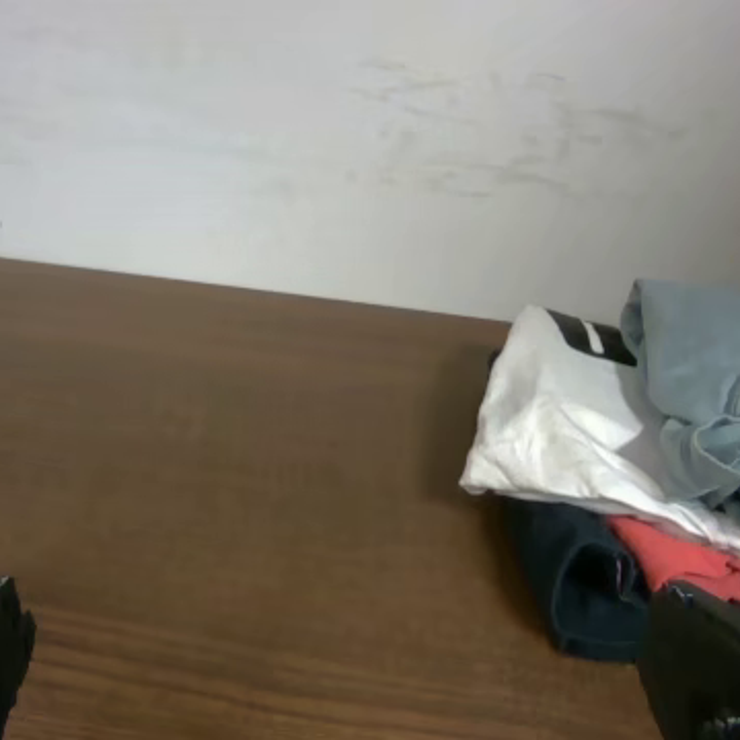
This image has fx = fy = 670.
Which way is the white garment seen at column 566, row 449, left or right of the gripper jaws? Answer: Right
fingertips to the white garment, forward component along the gripper's axis only? Give it in cm. Say it as you would aloud. Answer: Twenty-one centimetres
